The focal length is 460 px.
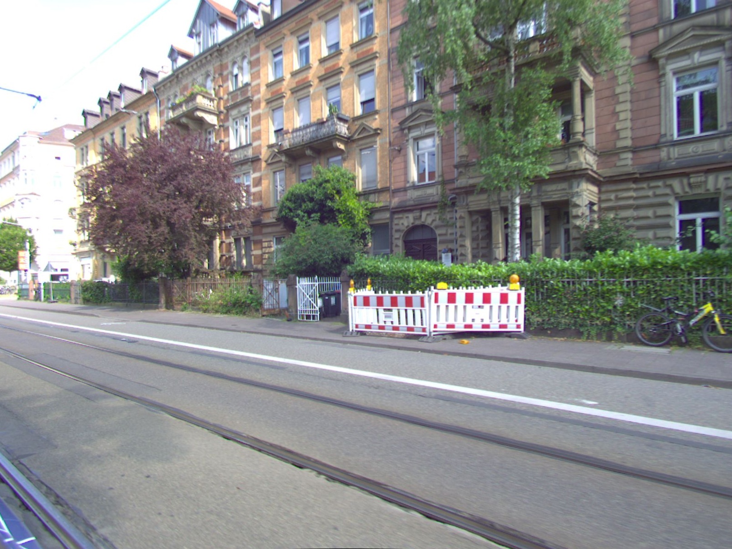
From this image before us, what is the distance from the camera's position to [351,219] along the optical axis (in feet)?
67.0

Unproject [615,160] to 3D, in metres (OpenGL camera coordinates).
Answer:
(7.84, 3.50, -14.65)

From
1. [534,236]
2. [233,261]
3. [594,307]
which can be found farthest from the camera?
[233,261]

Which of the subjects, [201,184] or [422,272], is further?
[201,184]

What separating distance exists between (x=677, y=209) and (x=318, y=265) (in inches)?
481

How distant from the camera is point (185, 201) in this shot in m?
21.0

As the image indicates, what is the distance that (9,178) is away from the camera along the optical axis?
208 ft

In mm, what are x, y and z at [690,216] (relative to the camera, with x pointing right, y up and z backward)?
(9575, 1676, -13801)

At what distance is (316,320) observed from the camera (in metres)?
15.7

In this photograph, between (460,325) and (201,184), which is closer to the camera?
(460,325)

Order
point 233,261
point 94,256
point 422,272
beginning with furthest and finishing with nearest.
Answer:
1. point 94,256
2. point 233,261
3. point 422,272

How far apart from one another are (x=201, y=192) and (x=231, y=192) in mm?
1564

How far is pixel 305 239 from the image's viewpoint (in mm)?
18561

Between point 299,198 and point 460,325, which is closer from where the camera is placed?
point 460,325

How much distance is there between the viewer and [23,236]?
52481 mm

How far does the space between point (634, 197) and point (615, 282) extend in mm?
6380

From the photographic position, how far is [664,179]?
14.0m

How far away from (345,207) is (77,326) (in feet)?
36.8

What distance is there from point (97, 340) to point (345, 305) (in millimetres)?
6807

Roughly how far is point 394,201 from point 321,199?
3264mm

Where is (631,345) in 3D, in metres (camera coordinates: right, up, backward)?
(5.12, -1.33, -8.99)

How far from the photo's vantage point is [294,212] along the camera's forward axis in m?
21.7

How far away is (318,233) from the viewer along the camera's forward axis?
18764mm
